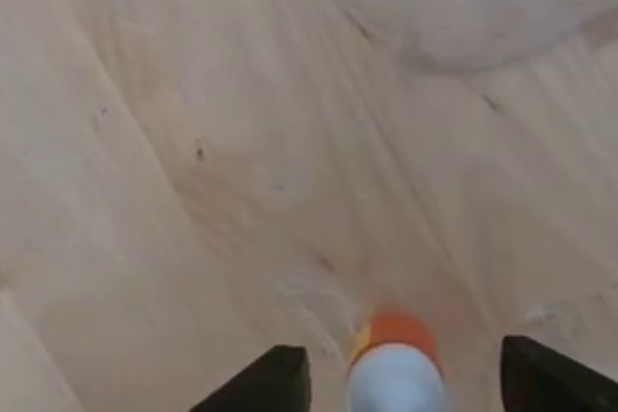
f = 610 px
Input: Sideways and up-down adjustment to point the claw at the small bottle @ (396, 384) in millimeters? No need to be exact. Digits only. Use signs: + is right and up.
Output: (-2, -3)
